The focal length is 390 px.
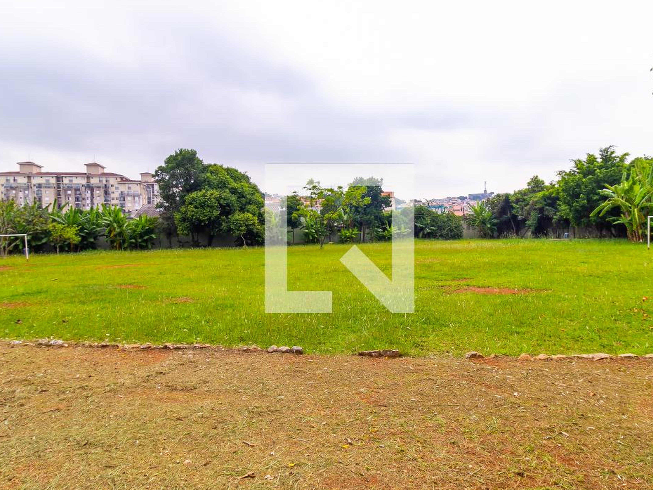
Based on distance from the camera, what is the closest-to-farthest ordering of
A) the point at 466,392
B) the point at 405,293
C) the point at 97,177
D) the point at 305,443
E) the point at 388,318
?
the point at 305,443, the point at 466,392, the point at 388,318, the point at 405,293, the point at 97,177

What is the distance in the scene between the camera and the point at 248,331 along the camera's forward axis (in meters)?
5.68

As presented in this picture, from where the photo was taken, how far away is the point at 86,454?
2.54 meters

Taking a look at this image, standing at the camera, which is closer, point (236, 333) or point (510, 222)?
point (236, 333)

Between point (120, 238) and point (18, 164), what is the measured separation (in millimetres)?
59604

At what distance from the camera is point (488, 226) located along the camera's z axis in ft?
107

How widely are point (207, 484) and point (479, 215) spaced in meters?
33.8

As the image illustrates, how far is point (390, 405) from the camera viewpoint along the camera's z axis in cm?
314

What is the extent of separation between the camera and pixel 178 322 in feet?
20.3

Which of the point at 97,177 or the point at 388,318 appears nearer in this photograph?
the point at 388,318

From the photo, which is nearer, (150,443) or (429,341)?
(150,443)

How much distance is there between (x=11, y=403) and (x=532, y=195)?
1276 inches

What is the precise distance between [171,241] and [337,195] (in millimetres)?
13958

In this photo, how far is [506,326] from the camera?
18.1ft

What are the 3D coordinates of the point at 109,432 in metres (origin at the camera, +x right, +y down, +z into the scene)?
(-1.53, 1.33, 2.81)

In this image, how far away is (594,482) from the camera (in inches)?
82.7

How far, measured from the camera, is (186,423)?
2930 millimetres

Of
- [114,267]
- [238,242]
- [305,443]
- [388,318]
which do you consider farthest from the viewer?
[238,242]

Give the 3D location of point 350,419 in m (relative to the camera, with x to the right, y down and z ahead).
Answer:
(0.19, 1.31, 2.92)

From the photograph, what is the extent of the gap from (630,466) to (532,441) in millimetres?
515

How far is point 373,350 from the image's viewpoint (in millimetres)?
4665

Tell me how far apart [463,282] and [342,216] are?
1768 centimetres

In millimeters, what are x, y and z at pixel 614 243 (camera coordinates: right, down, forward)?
(14726, -77, 19204)
